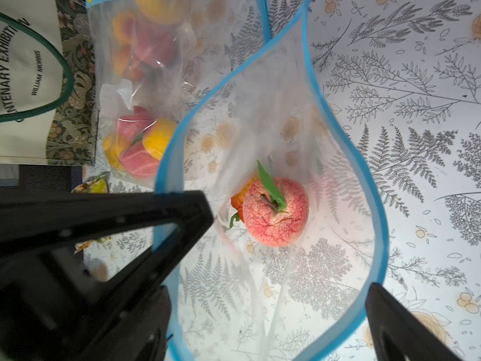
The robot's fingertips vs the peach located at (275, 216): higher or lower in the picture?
lower
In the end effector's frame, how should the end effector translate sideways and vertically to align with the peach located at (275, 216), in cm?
0.9 to the right; 6.2 down
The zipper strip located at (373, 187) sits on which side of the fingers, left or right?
right
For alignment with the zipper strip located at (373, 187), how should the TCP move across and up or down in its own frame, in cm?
11.5 to the right; 4.1 down
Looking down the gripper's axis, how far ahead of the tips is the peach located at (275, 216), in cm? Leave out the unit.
13.1
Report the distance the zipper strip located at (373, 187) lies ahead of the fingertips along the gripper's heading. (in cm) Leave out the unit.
15.0
